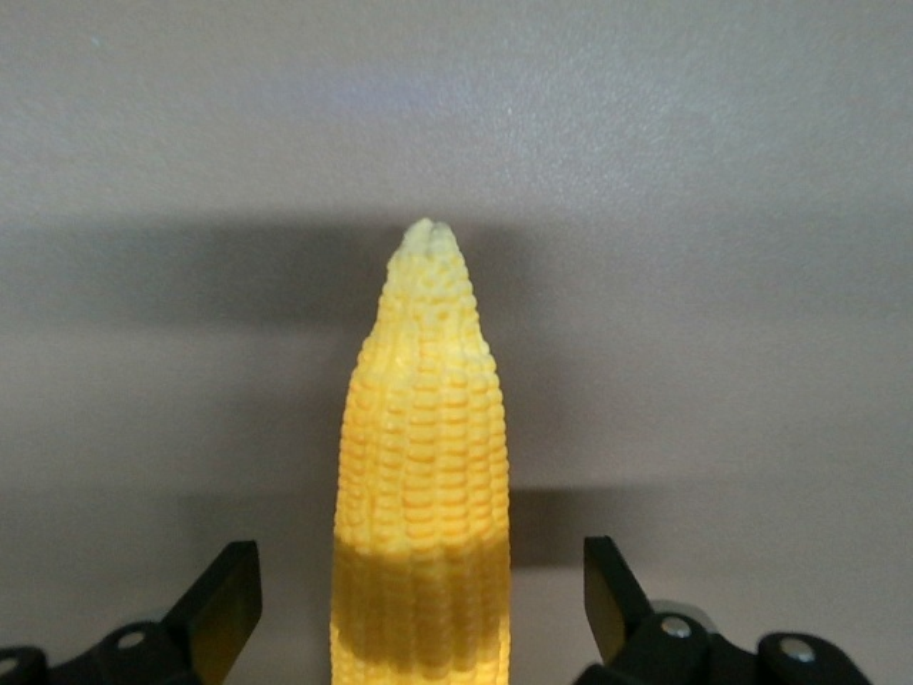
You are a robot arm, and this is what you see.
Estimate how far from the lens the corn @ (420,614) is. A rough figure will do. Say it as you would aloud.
twelve centimetres

